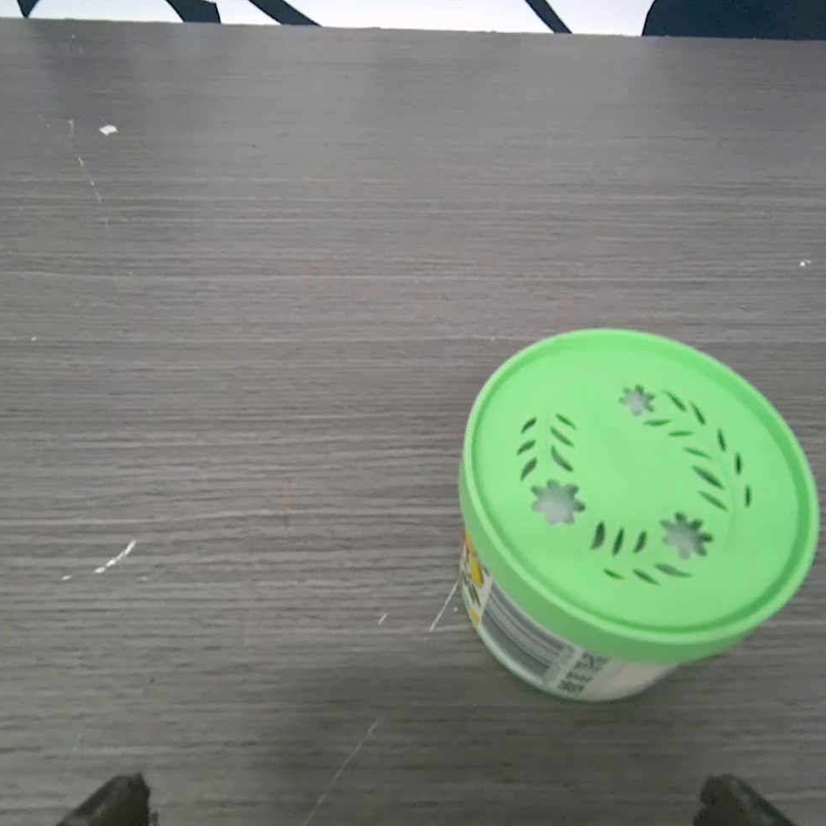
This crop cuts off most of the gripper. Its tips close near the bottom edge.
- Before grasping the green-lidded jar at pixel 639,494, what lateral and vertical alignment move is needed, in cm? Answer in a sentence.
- Getting the TCP in line with the green-lidded jar at pixel 639,494 takes 4.1 cm right and 3.3 cm up.
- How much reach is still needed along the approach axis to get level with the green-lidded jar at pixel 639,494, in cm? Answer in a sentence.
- The along-axis distance from the fingertips to the green-lidded jar at pixel 639,494 works out to 4.0 cm.
